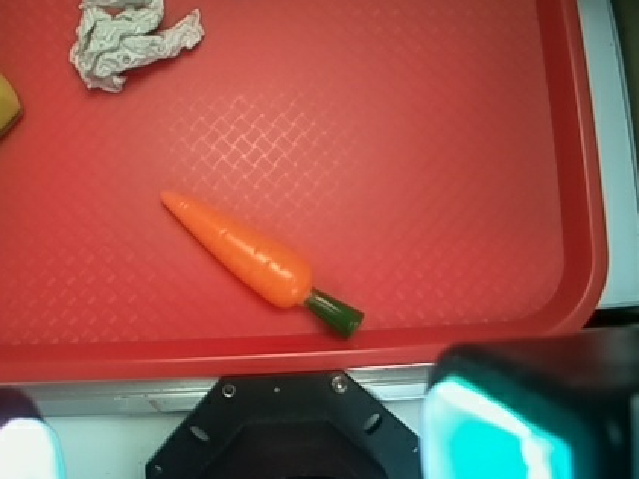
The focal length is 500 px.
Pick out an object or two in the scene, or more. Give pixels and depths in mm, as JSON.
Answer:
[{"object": "crumpled white paper", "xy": [128, 35], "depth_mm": 254}, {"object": "red tray", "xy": [562, 98], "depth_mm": 319}, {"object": "toy carrot", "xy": [250, 257], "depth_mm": 272}]

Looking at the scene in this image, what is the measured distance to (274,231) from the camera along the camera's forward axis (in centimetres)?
28.9

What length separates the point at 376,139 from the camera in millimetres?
303

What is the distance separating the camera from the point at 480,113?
314 millimetres

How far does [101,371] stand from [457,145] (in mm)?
243

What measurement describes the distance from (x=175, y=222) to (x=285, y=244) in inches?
2.53

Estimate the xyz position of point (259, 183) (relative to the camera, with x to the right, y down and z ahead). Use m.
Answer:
(-0.034, -0.033, 0.290)

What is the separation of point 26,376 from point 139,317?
0.069m

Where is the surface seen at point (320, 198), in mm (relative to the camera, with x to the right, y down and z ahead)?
(1, -24, 295)

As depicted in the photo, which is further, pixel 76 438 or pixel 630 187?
pixel 630 187

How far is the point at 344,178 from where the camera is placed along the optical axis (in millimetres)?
298

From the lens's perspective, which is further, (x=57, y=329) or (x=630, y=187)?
(x=630, y=187)

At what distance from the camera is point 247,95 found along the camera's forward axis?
11.51 inches

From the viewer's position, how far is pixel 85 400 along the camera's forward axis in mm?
268

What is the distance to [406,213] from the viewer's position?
0.303 metres

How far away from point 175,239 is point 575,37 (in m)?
0.272

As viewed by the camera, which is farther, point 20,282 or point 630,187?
point 630,187

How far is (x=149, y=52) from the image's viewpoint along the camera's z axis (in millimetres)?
263
